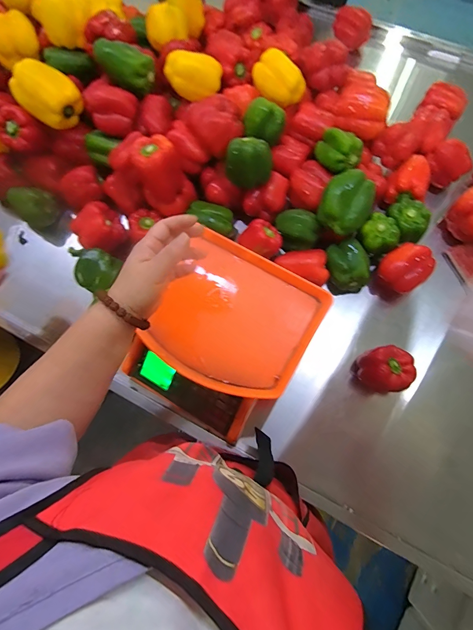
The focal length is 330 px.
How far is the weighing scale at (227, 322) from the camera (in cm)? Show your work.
Edges: (273, 262), (180, 413)
Actual size ≈ 29.1 cm
Apparent size = √((273 − 180)² + (413 − 262)²) = 177 px
Depth = focal length × actual size ÷ apparent size = 330 × 29.1 ÷ 177 = 54.3 cm
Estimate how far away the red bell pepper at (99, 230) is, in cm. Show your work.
Edges: (83, 207), (118, 248)
Actual size ≈ 10.3 cm
Apparent size = √((118 − 83)² + (248 − 207)²) = 54 px
Depth = focal length × actual size ÷ apparent size = 330 × 10.3 ÷ 54 = 62.9 cm
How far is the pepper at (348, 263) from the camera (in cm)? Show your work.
Edges: (348, 238), (348, 294)
Actual size ≈ 10.4 cm
Apparent size = 294 − 238 = 56 px
Depth = focal length × actual size ÷ apparent size = 330 × 10.4 ÷ 56 = 61.3 cm
